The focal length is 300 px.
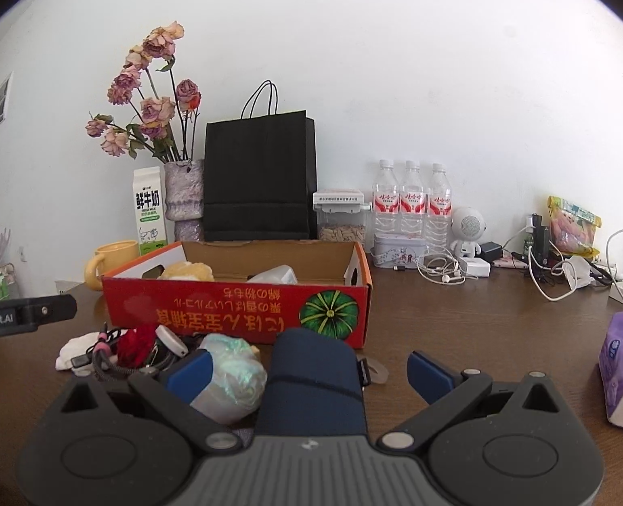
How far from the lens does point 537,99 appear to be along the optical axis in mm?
558

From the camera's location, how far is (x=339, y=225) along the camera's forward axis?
0.632 meters

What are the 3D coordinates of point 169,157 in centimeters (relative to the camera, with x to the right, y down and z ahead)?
(-34.8, -24.3, 66.2)

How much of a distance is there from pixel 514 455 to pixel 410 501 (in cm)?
2.5

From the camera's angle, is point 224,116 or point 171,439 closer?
point 171,439

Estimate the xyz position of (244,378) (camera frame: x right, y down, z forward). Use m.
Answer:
(-0.045, 0.083, 0.184)

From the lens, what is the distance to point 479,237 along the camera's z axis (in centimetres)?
62.1

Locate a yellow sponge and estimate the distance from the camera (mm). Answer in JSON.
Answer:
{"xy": [187, 271], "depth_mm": 387}

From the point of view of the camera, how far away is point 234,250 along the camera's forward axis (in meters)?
0.525

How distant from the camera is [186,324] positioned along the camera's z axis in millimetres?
313

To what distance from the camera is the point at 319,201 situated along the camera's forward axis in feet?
1.875

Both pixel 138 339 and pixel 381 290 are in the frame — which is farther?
pixel 381 290

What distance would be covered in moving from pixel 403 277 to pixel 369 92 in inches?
17.95

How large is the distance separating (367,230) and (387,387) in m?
0.464

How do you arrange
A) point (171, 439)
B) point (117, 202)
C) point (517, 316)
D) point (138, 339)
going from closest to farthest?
1. point (171, 439)
2. point (138, 339)
3. point (517, 316)
4. point (117, 202)

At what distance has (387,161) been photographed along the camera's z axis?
0.654m

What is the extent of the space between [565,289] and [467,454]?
0.648 metres

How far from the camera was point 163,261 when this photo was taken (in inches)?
18.29
